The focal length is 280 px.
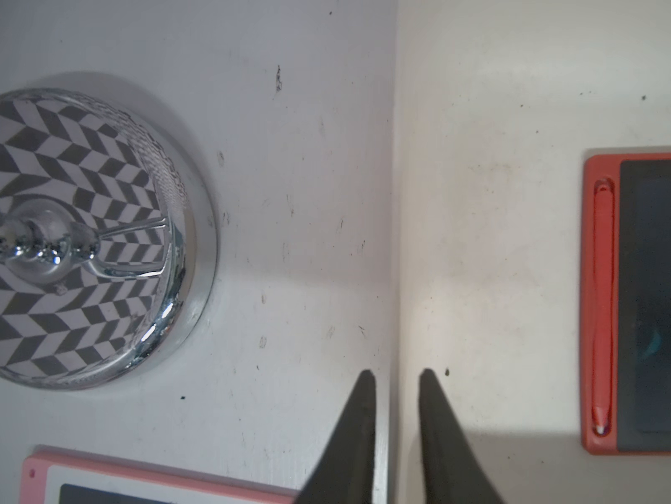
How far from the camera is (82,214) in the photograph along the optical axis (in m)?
0.18

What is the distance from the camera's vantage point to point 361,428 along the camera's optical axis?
6.8 cm

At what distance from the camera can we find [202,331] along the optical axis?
0.18m

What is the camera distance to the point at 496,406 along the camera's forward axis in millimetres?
138

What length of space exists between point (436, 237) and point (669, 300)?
0.12m

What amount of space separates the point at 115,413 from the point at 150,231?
109mm

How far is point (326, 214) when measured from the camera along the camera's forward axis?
0.17 m

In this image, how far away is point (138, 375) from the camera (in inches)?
7.40

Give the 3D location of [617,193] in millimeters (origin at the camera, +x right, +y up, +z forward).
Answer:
(148, 29, 129)

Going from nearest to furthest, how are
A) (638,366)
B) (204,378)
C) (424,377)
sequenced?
(424,377) < (638,366) < (204,378)

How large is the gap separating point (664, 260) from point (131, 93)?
0.32 metres

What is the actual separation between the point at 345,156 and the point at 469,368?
0.13 metres

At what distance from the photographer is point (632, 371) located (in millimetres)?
121

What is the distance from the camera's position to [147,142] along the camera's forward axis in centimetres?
18.1

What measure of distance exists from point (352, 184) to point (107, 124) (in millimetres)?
146

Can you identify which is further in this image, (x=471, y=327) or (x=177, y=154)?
(x=177, y=154)

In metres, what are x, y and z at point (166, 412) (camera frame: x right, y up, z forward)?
(-0.100, -0.091, 0.183)

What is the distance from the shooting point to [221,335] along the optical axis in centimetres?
17.8

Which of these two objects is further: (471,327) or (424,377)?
(471,327)

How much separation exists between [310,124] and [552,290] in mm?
166

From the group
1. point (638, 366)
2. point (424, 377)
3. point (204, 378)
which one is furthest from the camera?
point (204, 378)

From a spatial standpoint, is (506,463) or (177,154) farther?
(177,154)

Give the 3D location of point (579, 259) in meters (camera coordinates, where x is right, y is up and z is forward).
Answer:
(0.131, -0.004, 0.135)
